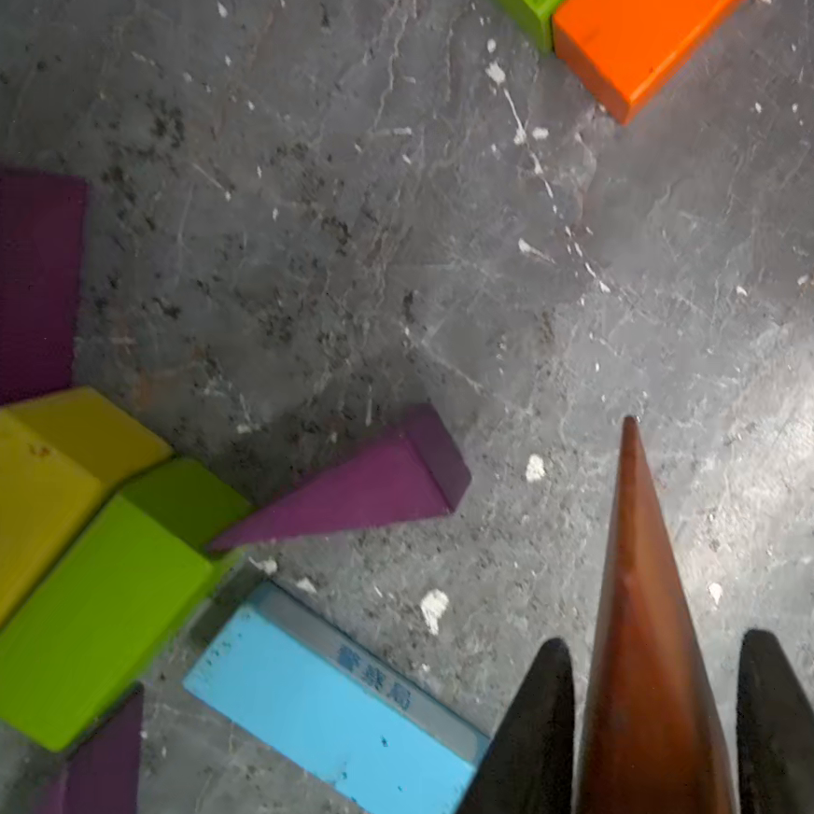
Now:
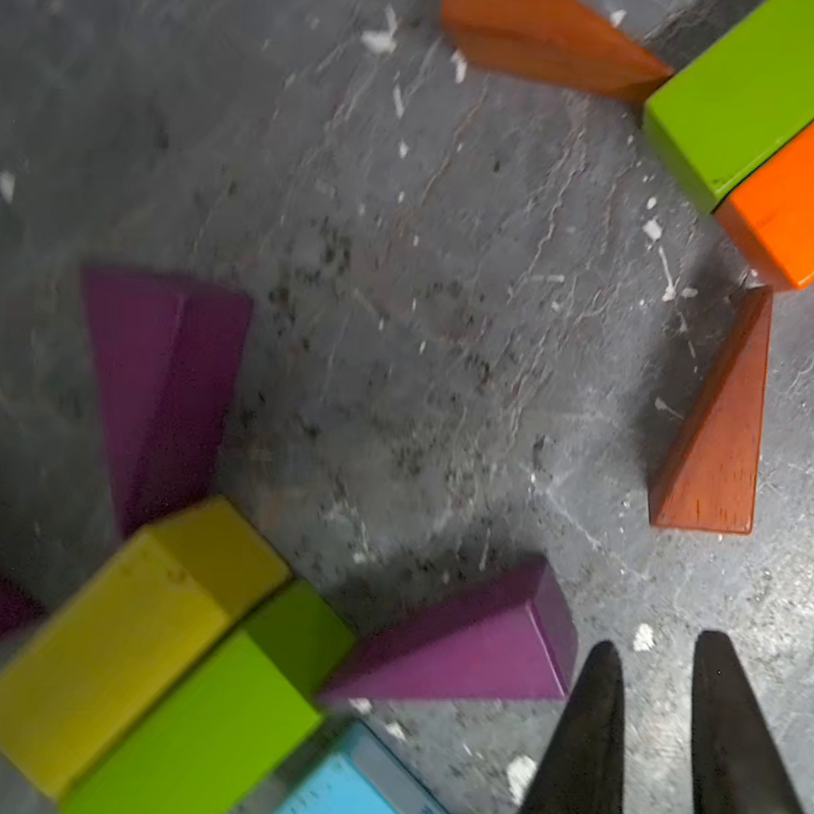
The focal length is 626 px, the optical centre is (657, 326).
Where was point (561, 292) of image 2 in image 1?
[410, 145]
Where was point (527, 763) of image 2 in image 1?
[439, 597]
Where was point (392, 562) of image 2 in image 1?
[277, 429]
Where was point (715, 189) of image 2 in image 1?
[537, 9]
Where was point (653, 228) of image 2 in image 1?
[496, 71]
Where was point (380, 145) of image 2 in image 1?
[196, 7]
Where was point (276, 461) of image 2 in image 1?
[140, 345]
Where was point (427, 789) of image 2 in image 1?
[344, 632]
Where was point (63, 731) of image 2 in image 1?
out of view
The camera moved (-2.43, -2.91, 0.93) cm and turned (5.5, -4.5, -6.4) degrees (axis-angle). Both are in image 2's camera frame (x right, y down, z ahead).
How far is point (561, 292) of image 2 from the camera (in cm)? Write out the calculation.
Same point in image 1: (410, 145)
Lens distortion: small, but non-square pixels can throw off triangulation
Depth: about 18.2 cm
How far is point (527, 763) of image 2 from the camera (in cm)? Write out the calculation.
Same point in image 1: (439, 597)
Lens distortion: small, but non-square pixels can throw off triangulation
Depth: about 18.3 cm
